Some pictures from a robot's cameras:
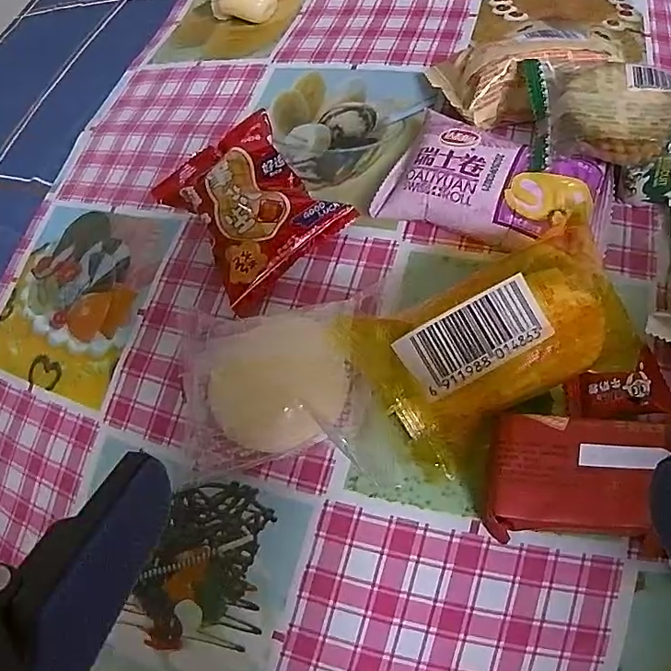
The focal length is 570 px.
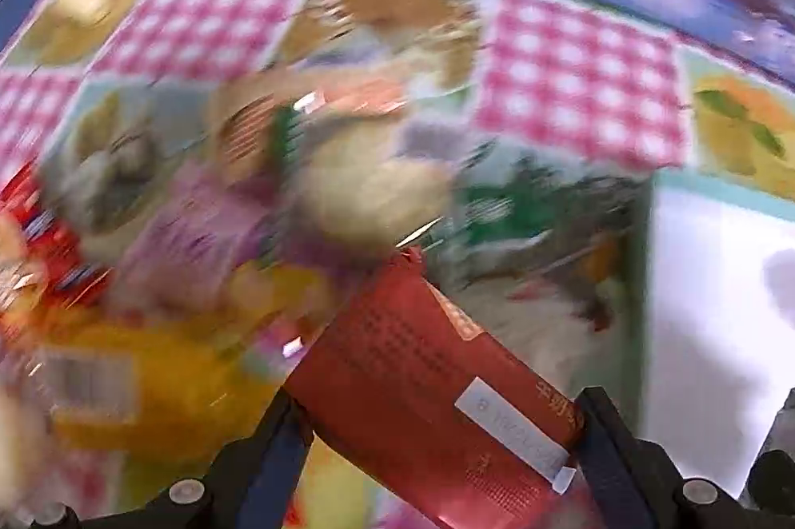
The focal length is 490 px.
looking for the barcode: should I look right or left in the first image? right
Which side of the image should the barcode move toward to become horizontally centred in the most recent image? right
